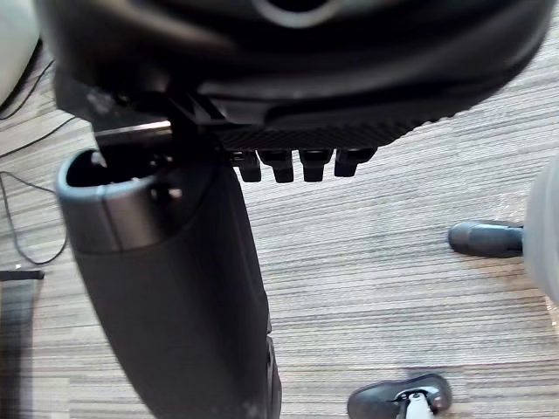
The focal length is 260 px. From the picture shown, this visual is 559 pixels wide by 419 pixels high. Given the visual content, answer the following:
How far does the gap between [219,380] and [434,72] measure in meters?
0.077

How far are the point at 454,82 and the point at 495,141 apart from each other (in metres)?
0.609

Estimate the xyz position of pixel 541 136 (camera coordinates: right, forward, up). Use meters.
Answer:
(0.484, 0.488, 0.145)

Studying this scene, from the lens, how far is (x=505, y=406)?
1.443 feet

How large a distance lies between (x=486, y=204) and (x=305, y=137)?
0.571 meters

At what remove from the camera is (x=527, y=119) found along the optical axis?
0.499m

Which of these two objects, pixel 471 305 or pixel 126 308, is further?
pixel 471 305

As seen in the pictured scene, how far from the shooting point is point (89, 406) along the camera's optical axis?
650mm

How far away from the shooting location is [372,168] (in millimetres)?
561

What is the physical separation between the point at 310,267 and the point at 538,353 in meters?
0.421

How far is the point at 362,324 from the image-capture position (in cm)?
51.8

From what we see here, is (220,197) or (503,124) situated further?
(503,124)

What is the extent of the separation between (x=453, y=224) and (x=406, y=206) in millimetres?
91

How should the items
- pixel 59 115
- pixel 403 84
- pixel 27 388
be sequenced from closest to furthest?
pixel 403 84 < pixel 27 388 < pixel 59 115

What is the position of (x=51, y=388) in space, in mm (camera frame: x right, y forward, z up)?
(-640, 687, -479)

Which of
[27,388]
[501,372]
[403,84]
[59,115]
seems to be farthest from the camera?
[59,115]

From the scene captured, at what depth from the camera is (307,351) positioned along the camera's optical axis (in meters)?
0.536

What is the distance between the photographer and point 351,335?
52.0 centimetres

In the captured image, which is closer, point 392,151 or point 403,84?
point 403,84

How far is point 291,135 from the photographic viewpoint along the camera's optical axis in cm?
6.8

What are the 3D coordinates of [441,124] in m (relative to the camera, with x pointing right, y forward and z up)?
(0.321, 0.540, 0.183)

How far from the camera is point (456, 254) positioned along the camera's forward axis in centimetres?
49.8
